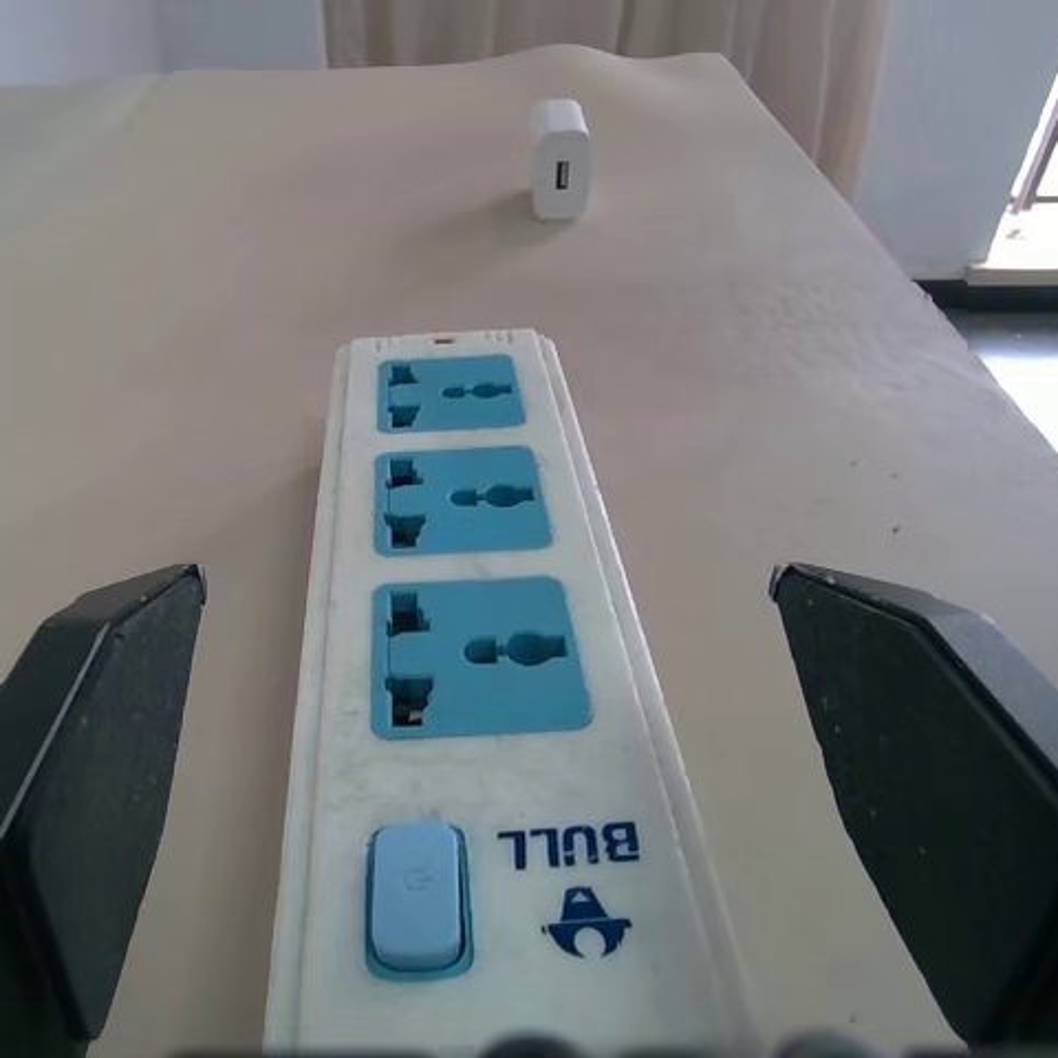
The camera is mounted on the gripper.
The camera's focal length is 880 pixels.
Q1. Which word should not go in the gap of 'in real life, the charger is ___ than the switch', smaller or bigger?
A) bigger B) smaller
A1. B

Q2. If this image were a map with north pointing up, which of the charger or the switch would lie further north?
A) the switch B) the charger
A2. B

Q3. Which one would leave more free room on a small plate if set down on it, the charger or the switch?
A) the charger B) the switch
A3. B

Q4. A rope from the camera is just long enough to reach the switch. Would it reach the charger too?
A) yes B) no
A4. B

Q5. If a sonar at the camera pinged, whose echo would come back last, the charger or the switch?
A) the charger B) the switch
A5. A

